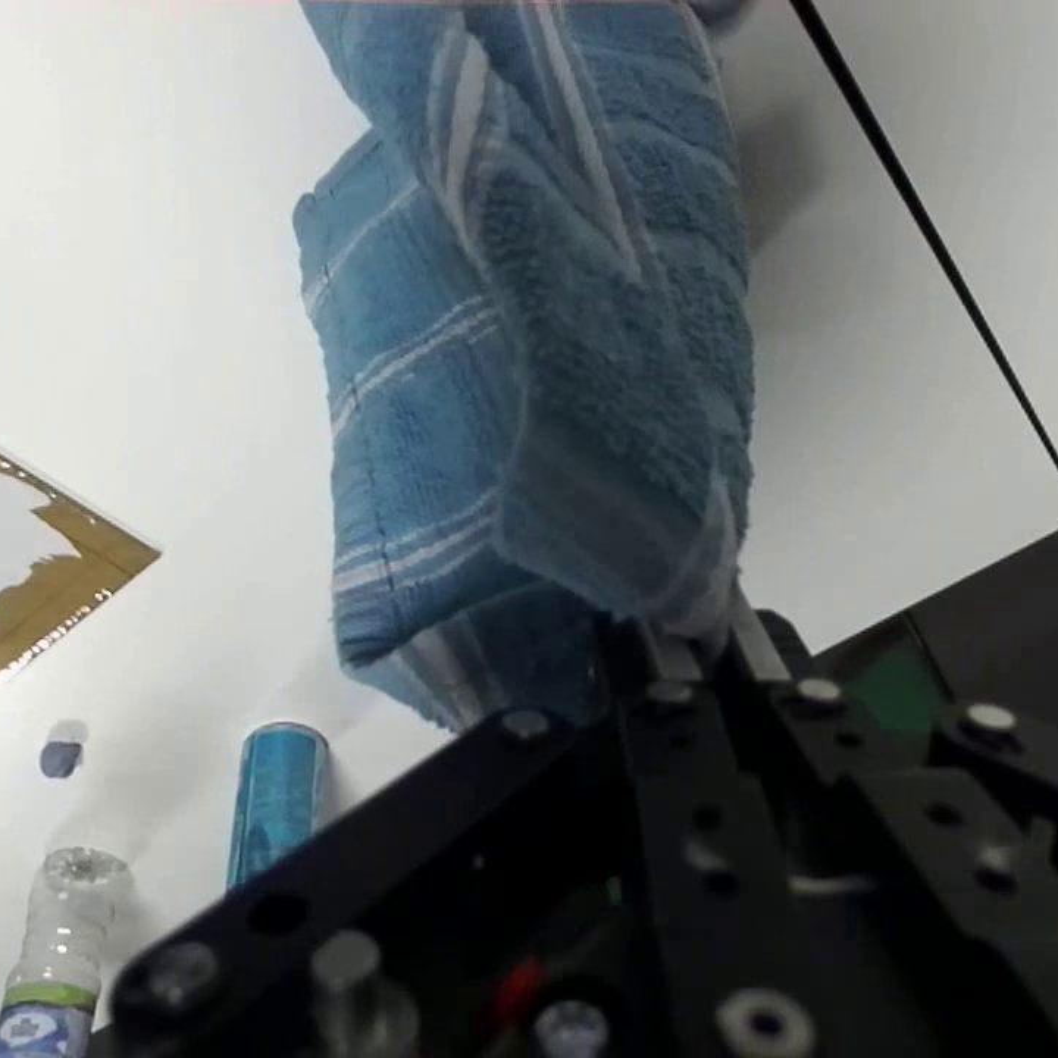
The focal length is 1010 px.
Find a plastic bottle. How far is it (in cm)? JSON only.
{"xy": [83, 883], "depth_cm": 86.8}
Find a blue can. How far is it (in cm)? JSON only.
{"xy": [285, 747], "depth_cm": 76.9}
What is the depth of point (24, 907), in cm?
94.0
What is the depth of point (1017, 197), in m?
0.53
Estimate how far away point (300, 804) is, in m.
0.74
